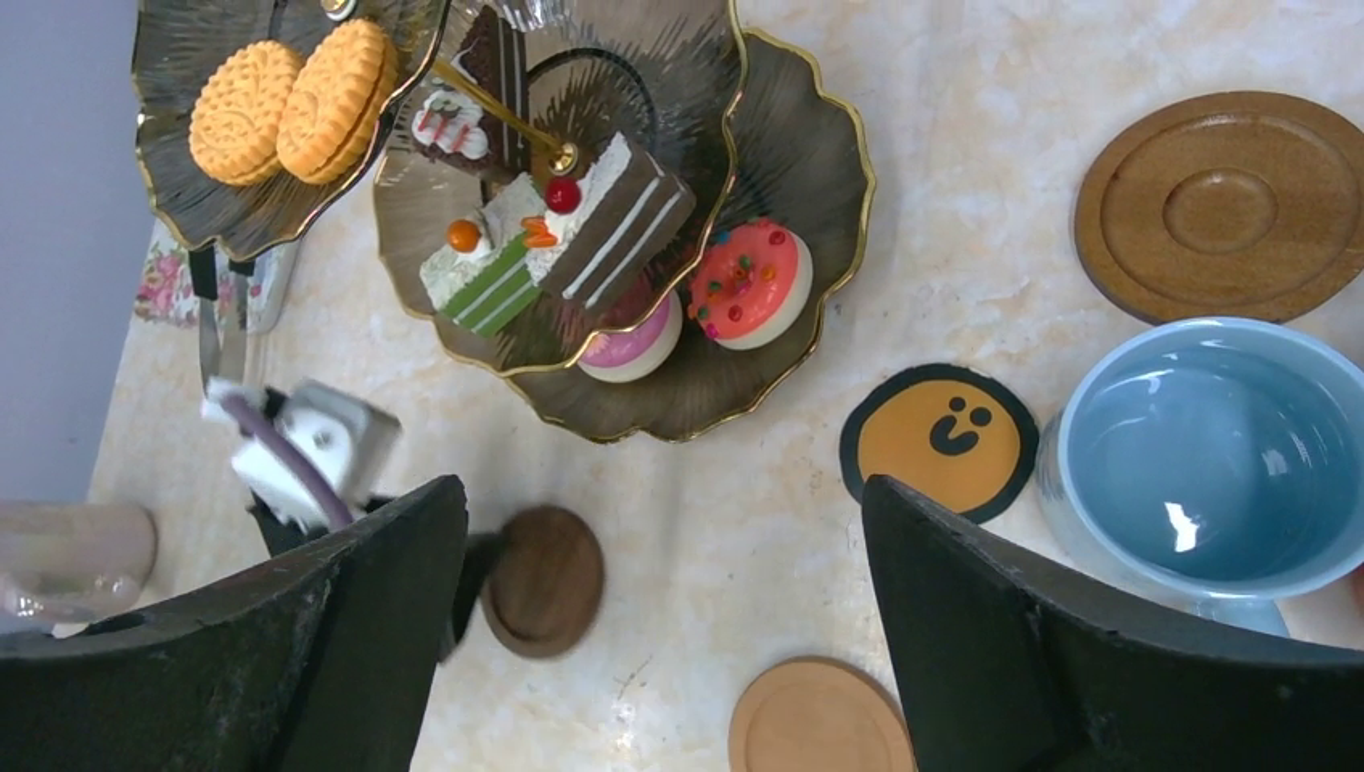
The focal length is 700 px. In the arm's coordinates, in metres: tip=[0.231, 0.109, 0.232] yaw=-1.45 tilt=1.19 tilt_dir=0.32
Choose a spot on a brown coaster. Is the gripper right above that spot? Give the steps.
Brown coaster: pixel (542, 591)
Spot straight below the gripper: (871, 545)
Gap right in the picture ≈ -0.196 m
Gap up in the picture ≈ -0.022 m
Picture right, in the arm's axes = (cos(yaw), sin(yaw)) = (cos(-1.45), sin(-1.45)) = (0.121, -0.993)
Picture up, in the arm's axes = (-sin(yaw), cos(yaw)) = (0.993, 0.121)
Move = gap right · picture right + gap up · picture up = -0.196 · (0.121, -0.993) + (-0.022) · (0.993, 0.121) = (-0.046, 0.192) m
Target = tip + move = (0.231, 0.109) + (-0.046, 0.192) = (0.185, 0.301) m
Length of the move = √((-0.046)² + 0.192²) = 0.197 m
Lined up (within 0.02 m)? 0.197 ≥ 0.02, so no
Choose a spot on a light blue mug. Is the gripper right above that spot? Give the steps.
Light blue mug: pixel (1200, 462)
Spot straight below the gripper: (871, 545)
Gap right in the picture ≈ 0.140 m
Gap up in the picture ≈ 0.029 m
Picture right, in the arm's axes = (cos(yaw), sin(yaw)) = (cos(-1.45), sin(-1.45)) = (0.121, -0.993)
Picture up, in the arm's axes = (-sin(yaw), cos(yaw)) = (0.993, 0.121)
Move = gap right · picture right + gap up · picture up = 0.140 · (0.121, -0.993) + 0.029 · (0.993, 0.121) = (0.046, -0.136) m
Target = tip + move = (0.231, 0.109) + (0.046, -0.136) = (0.277, -0.027) m
Length of the move = √(0.046² + (-0.136)²) = 0.144 m
Lined up (within 0.02 m)? 0.144 ≥ 0.02, so no
